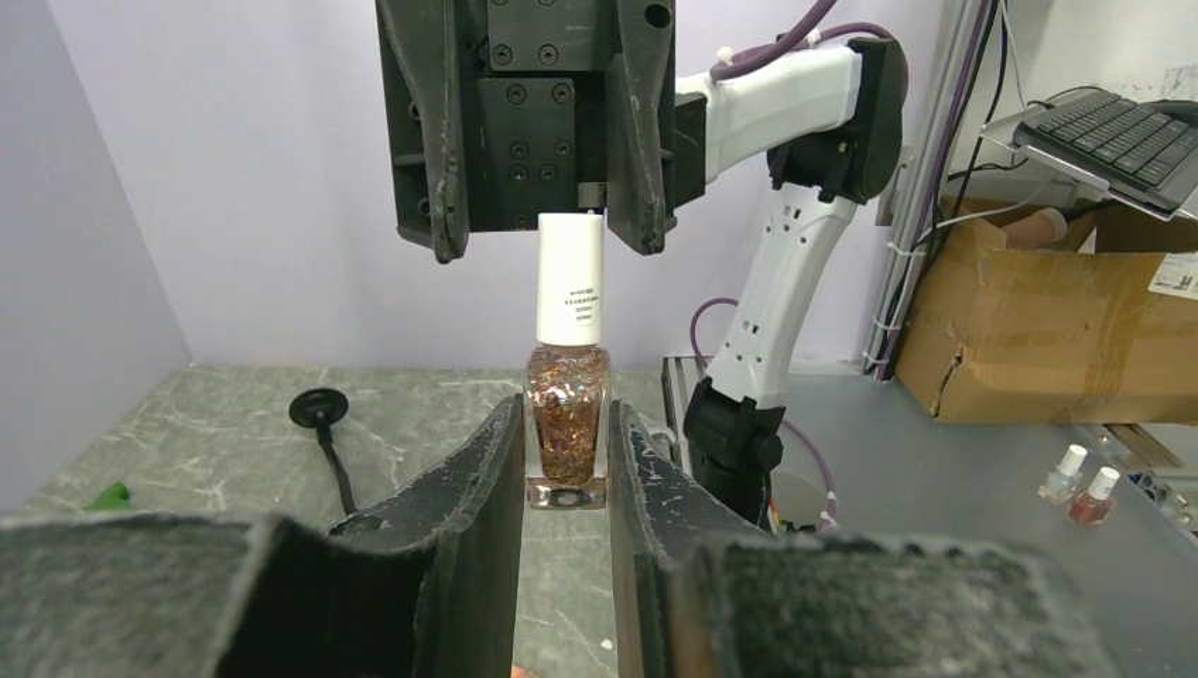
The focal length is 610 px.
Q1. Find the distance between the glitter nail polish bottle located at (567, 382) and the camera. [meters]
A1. 0.14

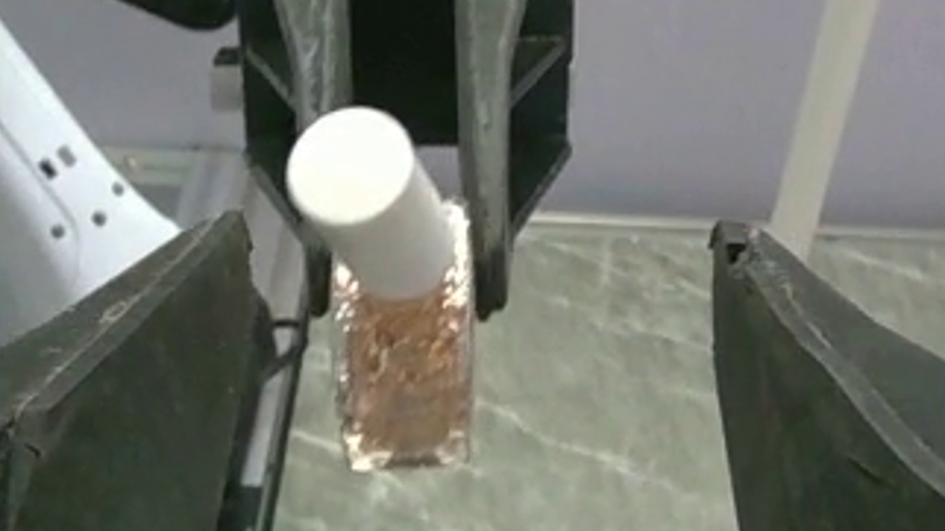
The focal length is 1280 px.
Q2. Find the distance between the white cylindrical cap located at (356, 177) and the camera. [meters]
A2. 0.15

